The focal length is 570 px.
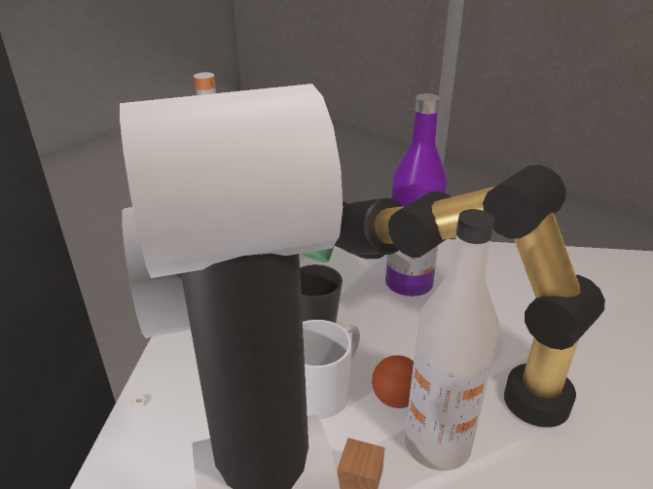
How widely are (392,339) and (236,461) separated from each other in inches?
18.26

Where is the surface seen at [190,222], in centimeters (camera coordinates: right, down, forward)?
(-6.1, -1.0, 25.2)

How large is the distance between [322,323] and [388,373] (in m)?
0.10

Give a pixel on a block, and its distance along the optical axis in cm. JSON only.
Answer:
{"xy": [360, 470], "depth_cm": 57.7}

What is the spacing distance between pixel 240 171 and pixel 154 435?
51.0cm

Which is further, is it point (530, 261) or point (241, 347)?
point (530, 261)

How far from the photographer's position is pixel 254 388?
32.3 centimetres

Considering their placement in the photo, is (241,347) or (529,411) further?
(529,411)

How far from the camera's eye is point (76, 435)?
121.3 centimetres

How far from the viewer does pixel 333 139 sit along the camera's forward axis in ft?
0.86

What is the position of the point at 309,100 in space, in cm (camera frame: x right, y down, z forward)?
(-0.8, -6.9, 27.0)

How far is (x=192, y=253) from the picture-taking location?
0.26 m

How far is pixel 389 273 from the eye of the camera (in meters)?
0.88

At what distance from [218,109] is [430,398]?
408mm

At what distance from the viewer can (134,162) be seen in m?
0.24

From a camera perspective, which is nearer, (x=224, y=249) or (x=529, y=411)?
(x=224, y=249)

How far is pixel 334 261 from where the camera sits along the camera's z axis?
956 millimetres

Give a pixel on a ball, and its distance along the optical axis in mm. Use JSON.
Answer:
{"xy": [393, 380], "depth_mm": 660}

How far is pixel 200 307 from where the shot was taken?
0.987 feet

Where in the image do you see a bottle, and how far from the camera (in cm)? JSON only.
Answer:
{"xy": [453, 353], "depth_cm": 52.6}
